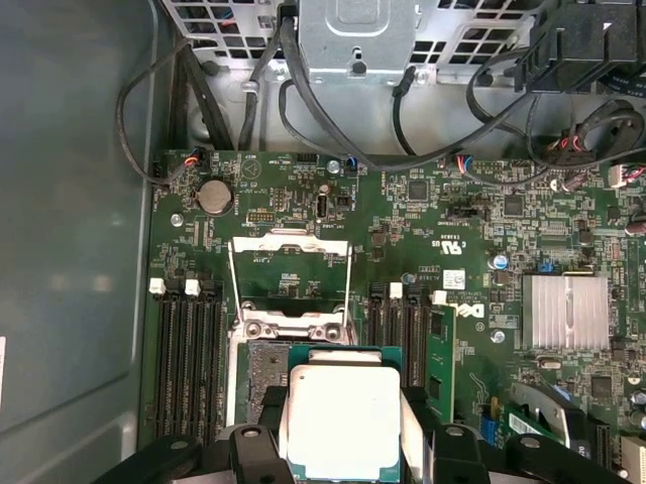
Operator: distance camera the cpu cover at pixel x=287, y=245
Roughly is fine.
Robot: Around 9 in.
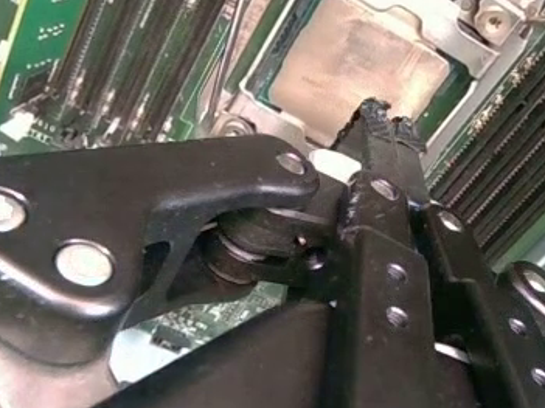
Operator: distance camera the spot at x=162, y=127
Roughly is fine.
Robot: Around 8 in.
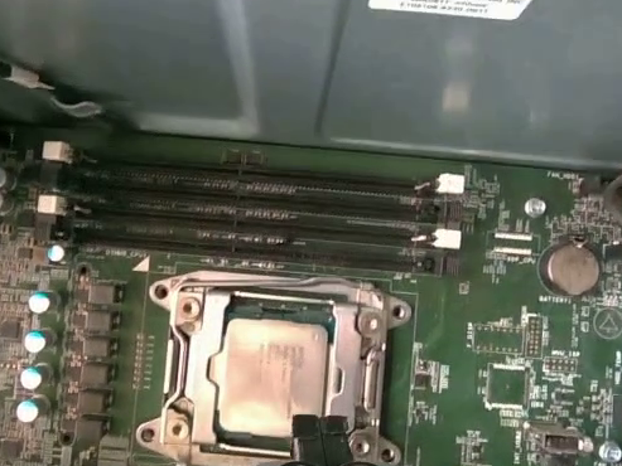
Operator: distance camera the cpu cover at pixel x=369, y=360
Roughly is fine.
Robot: Around 8 in.
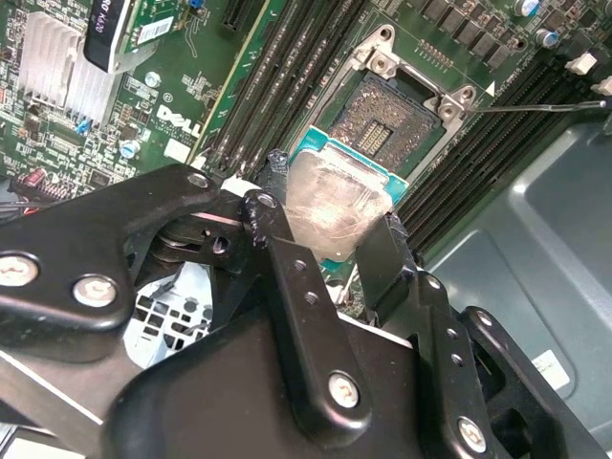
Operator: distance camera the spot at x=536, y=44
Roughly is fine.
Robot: Around 7 in.
